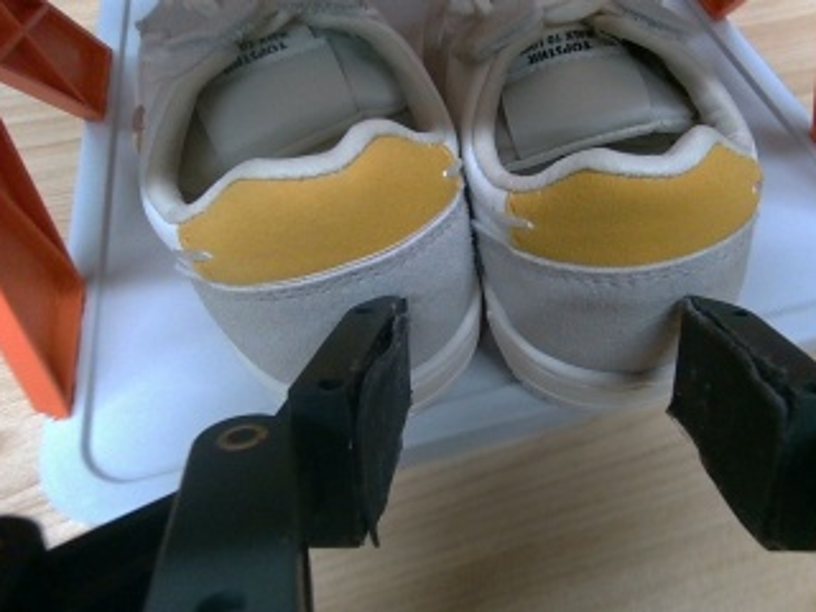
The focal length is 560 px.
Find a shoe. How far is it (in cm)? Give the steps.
Location: (304, 197)
Endpoints: (147, 207), (465, 199)
Size in pixels = √((465 − 147)² + (207 − 199)²) = 318 px
Actual size ≈ 5.3 cm
Distance = focal length × actual size ÷ size in pixels = 560 × 5.3 ÷ 318 = 9.3 cm
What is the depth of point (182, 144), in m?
0.098
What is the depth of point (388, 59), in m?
0.102
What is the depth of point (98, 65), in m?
0.194
